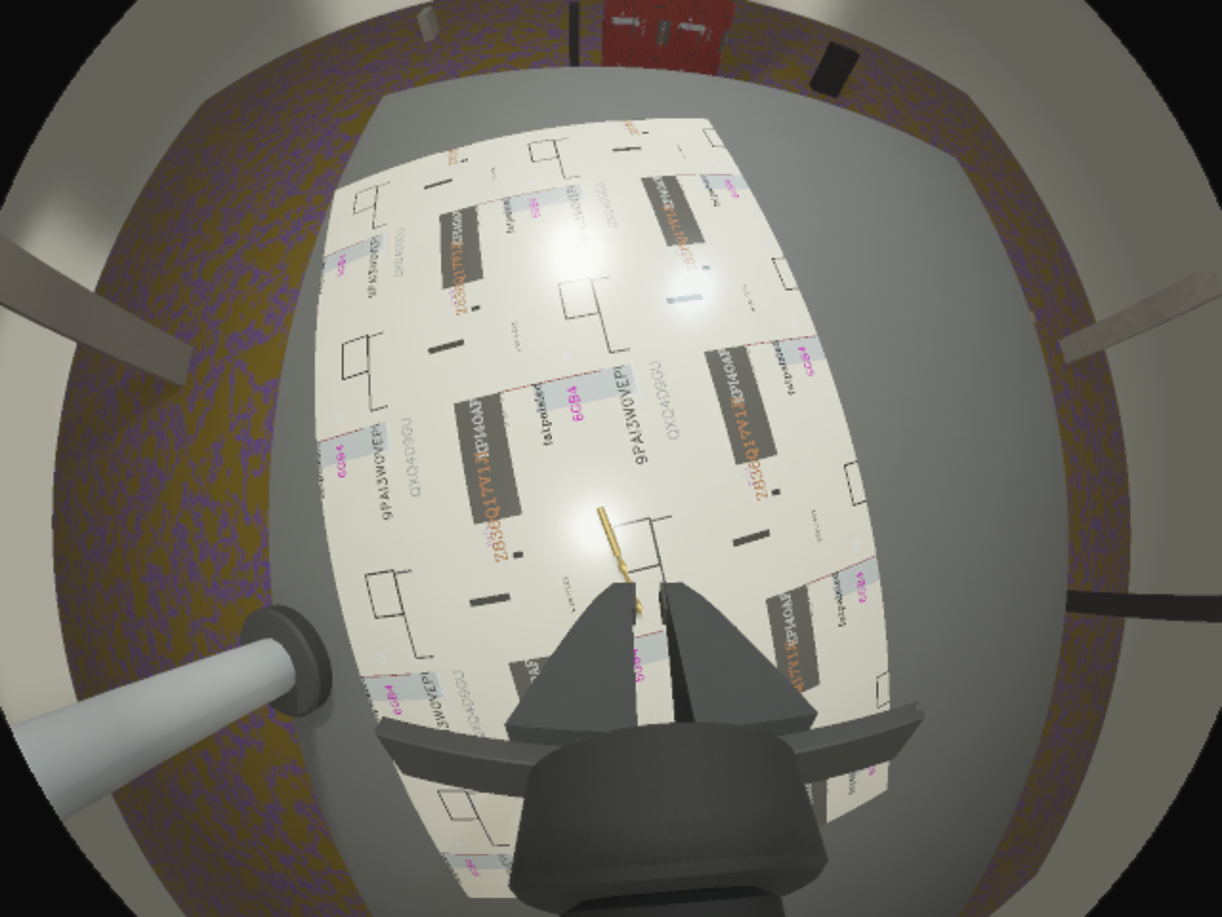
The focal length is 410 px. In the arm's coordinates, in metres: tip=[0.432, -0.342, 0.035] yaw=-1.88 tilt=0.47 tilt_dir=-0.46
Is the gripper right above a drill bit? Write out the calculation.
Drill bit: pixel (615, 551)
Going straight down, the gripper lands at: (623, 561)
Error right in the picture ≈ -0.005 m
Error up in the picture ≈ 0.007 m
Picture right, in the arm's axes = (cos(yaw), sin(yaw)) = (cos(-1.88), sin(-1.88)) = (-0.304, -0.953)
Picture up, in the arm's axes = (-sin(yaw), cos(yaw)) = (0.953, -0.304)
Move = error right × picture right + error up × picture up = -0.005 × (-0.304, -0.953) + 0.007 × (0.953, -0.304) = (0.008, 0.003) m
Target = tip + move = (0.432, -0.342) + (0.008, 0.003) = (0.440, -0.339) m
Distance to move = √(0.008² + 0.003²) = 0.009 m
Lined up (within 0.02 m)? 0.009 < 0.02, so yes
